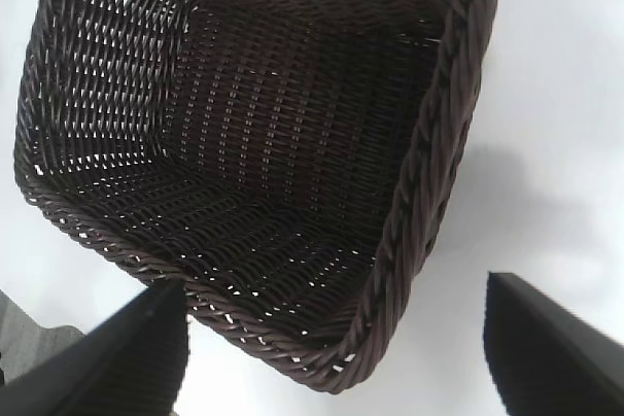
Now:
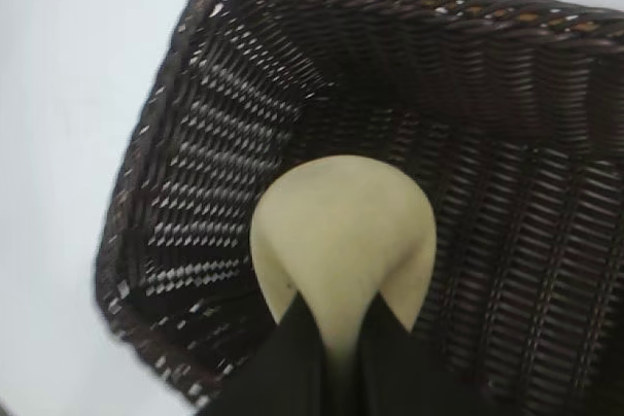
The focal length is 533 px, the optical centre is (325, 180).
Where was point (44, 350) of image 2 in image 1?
[8, 230]
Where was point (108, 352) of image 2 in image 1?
[52, 225]
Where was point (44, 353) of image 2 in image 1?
[8, 232]
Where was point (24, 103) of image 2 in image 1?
out of view
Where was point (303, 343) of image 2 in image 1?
on the gripper
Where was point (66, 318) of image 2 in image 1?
[21, 202]
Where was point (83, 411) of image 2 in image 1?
[37, 272]
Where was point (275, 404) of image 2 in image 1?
on the gripper
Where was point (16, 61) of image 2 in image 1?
out of view
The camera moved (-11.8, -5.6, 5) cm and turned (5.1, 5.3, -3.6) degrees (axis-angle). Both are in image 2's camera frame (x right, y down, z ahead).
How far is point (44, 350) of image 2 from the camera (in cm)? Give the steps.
Match in image 1: (8, 230)
Lens distortion: small
Without the rotation = (8, 230) rotated by (-5.1, -5.3, 3.6) degrees = (-71, 260)
Shift in x = -71 - 44 = -115 px
Pixels from centre = -71 - 325 = -396 px
Depth = (focal length · move right - pixels from centre · move ahead) / shift = (533 · (-11.8) - (-396) · 5) / (-115) = (-6289.4 - (-1980)) / (-115) = -4309.4 / (-115) = 37.5 cm
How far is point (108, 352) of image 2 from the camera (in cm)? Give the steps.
Match in image 1: (52, 225)
Lens distortion: small
Without the rotation = (52, 225) rotated by (-5.1, -5.3, 3.6) degrees = (-21, 257)
Shift in x = -21 - 108 = -129 px
Pixels from centre = -21 - 325 = -346 px
Depth = (focal length · move right - pixels from centre · move ahead) / shift = (533 · (-11.8) - (-346) · 5) / (-129) = (-6289.4 - (-1730)) / (-129) = -4559.4 / (-129) = 35.3 cm
